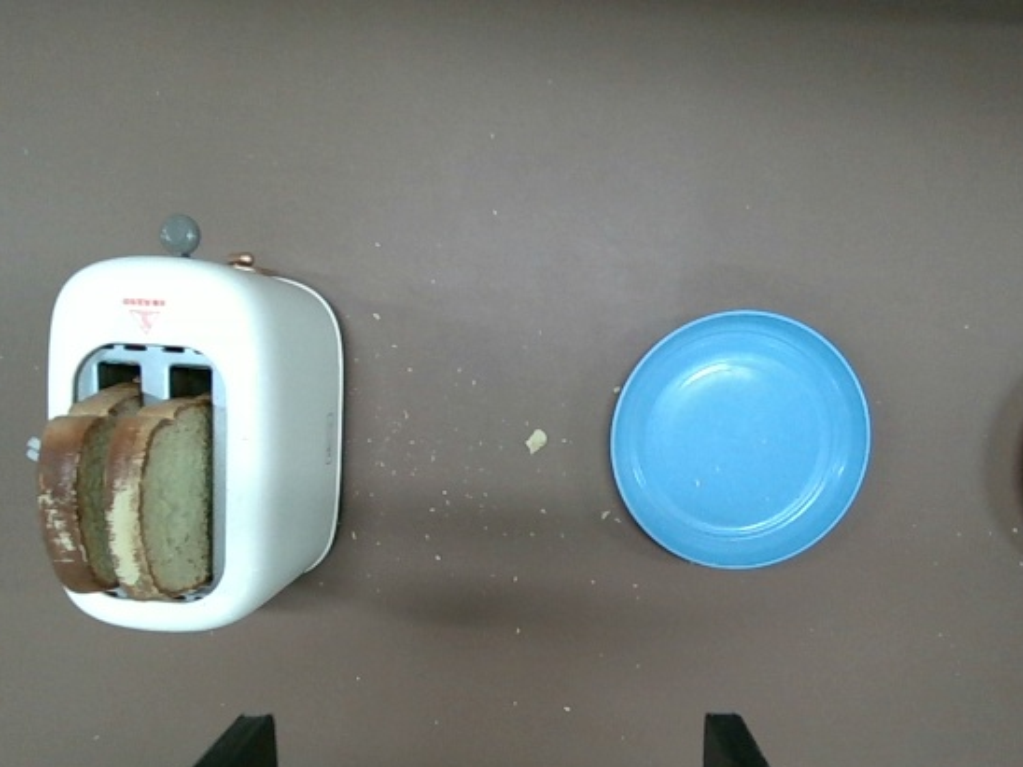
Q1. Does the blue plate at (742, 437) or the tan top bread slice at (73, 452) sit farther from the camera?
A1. the blue plate

